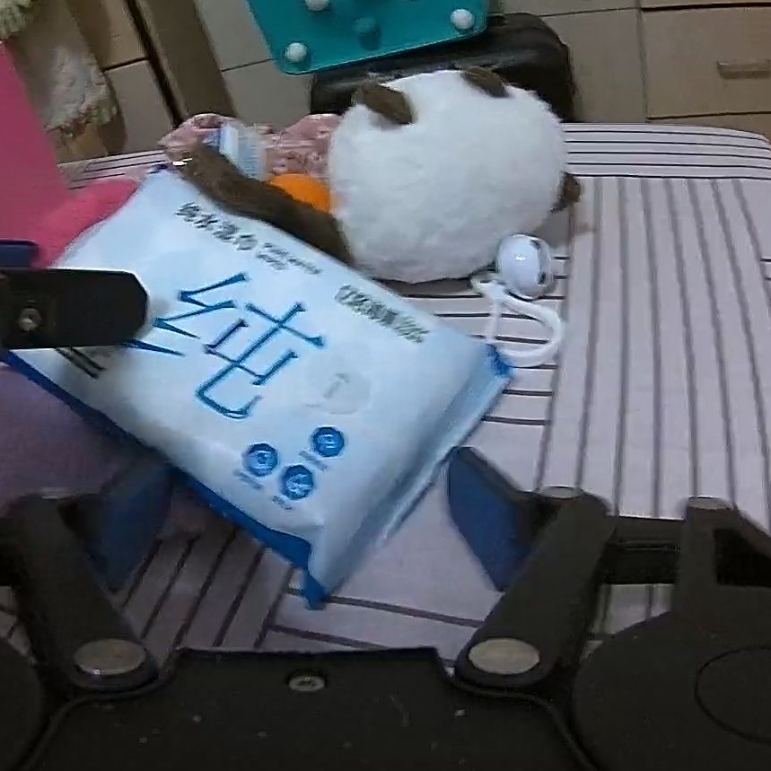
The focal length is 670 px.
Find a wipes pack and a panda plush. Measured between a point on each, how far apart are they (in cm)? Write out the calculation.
Wipes pack: at (307, 374), depth ≈ 15.5 cm
Panda plush: at (451, 177), depth ≈ 19.8 cm
Gap in the image plane ≈ 7.1 cm
Depth gap = 19.8 - 15.5 = 4.3 cm
Distance = √(gap in the image plane² + depth gap²) = √(7.1² + 4.3²) = 8.3 cm
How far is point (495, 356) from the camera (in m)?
0.178
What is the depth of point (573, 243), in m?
0.224
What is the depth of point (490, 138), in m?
0.194
